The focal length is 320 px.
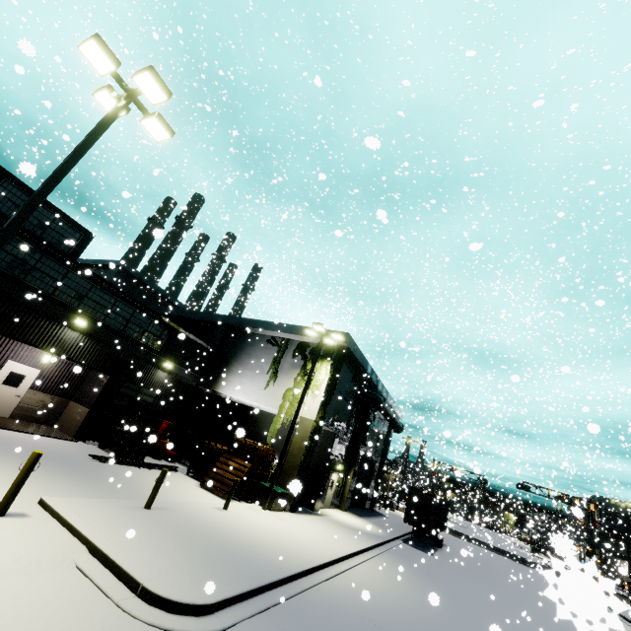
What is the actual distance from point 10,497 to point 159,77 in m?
10.1

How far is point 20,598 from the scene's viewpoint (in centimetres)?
491

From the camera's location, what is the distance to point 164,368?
2042 cm

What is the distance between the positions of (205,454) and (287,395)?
231 inches

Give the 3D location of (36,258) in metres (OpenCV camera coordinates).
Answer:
(-12.64, -2.57, 14.32)

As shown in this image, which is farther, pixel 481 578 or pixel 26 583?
pixel 481 578

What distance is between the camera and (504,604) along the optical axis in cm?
1551

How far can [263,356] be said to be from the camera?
23.2 meters

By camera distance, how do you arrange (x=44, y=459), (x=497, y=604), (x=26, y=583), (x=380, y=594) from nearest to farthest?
(x=26, y=583)
(x=380, y=594)
(x=44, y=459)
(x=497, y=604)

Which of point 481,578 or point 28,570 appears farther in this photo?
point 481,578

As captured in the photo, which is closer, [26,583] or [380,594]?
[26,583]

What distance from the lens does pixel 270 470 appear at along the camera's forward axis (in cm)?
1955

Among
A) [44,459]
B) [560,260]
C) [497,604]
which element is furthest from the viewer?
[497,604]

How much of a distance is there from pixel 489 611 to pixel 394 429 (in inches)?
828

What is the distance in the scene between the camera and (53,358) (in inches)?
365

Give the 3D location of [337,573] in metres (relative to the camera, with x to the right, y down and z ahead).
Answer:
(0.78, 9.07, 11.10)

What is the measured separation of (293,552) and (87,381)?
1491 cm

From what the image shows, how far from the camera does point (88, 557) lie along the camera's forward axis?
653 centimetres

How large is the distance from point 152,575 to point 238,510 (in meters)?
8.03

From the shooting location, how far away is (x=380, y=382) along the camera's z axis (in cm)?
2752

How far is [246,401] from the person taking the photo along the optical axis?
23234 mm

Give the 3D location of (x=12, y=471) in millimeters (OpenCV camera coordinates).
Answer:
(-9009, 4644, 9375)

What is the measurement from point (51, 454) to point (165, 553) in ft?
28.2
